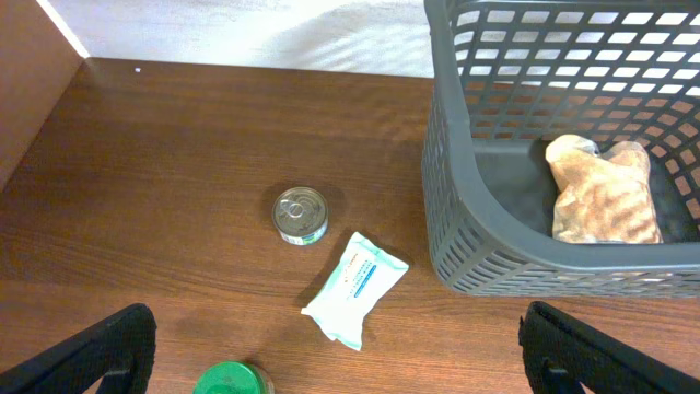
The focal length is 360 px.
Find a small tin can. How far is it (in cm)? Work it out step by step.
Pixel: (300, 211)
Opposite edges: (300, 187), (300, 244)
Apparent size = 244 − 187 = 57 px
Physical size ≈ 7.9 cm
Distance from the camera = focal length × physical size / apparent size = 360 × 7.9 / 57 = 49.9 cm
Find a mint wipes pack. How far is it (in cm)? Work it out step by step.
Pixel: (368, 273)
Opposite edges: (327, 335), (381, 250)
Apparent size = √((381 − 327)² + (335 − 250)²) = 101 px
Physical size ≈ 12.5 cm
Distance from the camera = focal length × physical size / apparent size = 360 × 12.5 / 101 = 44.6 cm
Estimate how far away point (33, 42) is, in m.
0.56
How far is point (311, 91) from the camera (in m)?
0.63
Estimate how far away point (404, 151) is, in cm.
57.3
